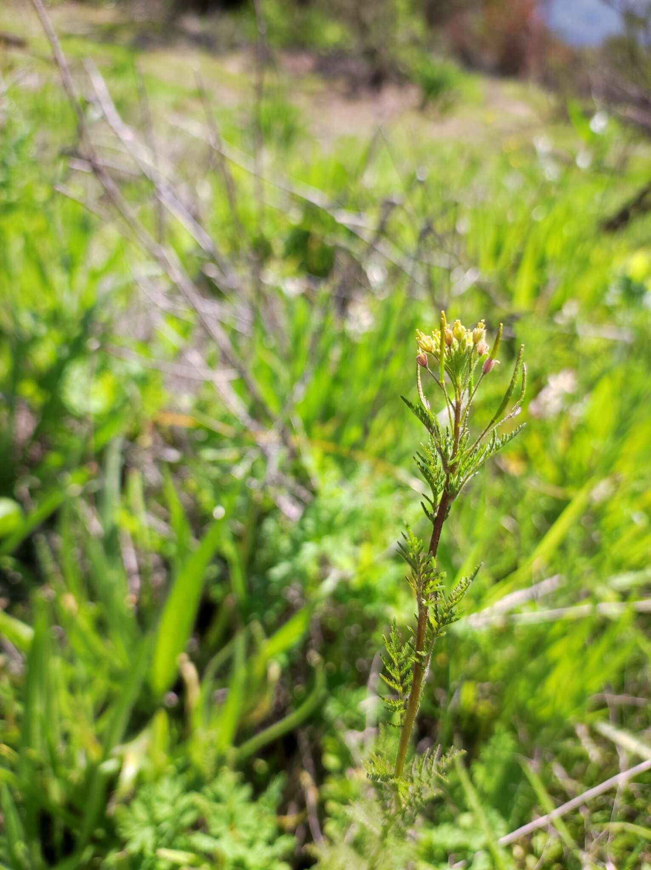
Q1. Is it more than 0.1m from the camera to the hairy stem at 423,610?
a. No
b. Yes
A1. b

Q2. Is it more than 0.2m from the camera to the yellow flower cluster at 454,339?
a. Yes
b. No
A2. b

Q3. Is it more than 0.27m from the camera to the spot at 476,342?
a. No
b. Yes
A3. a

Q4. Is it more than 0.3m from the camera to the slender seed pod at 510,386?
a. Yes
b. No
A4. b

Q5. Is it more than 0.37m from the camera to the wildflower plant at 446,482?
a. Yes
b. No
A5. b

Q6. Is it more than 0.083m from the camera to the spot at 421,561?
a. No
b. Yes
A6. b

